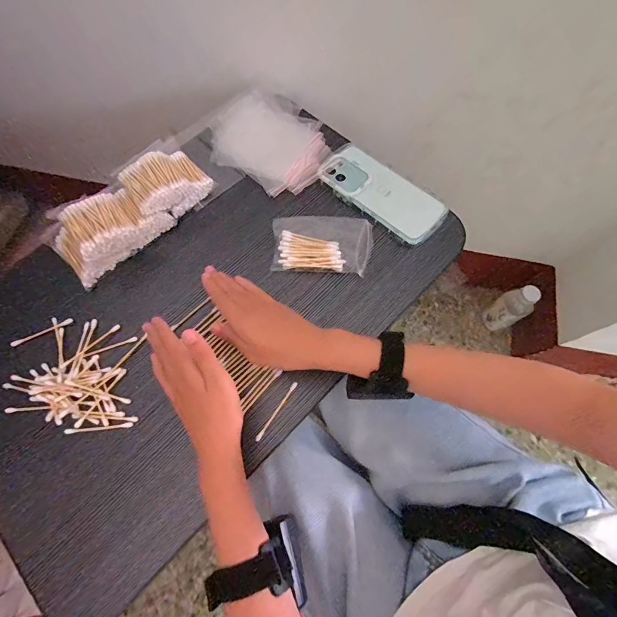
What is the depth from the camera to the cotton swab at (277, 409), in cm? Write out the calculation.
Opposite edges: (296, 382), (255, 442)
Real size across the line of sight: about 7.5 cm
Size in the image = sqrt((296 - 255)^2 + (442 - 382)^2) = 73 px
Focal length: about 340 px
Distance = focal length * real size / size in the image = 340 * 7.5 / 73 = 34.9 cm
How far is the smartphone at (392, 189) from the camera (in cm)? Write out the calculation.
Opposite edges: (331, 155), (435, 230)
Real size across the line of sight: about 16.2 cm
Size in the image = sqrt((435 - 331)^2 + (230 - 155)^2) = 128 px
Distance = focal length * real size / size in the image = 340 * 16.2 / 128 = 43.0 cm
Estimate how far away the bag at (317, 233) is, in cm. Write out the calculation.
Opposite edges: (275, 240), (372, 246)
Real size across the line of sight: about 11.8 cm
Size in the image = sqrt((372 - 275)^2 + (246 - 240)^2) = 97 px
Distance = focal length * real size / size in the image = 340 * 11.8 / 97 = 41.4 cm
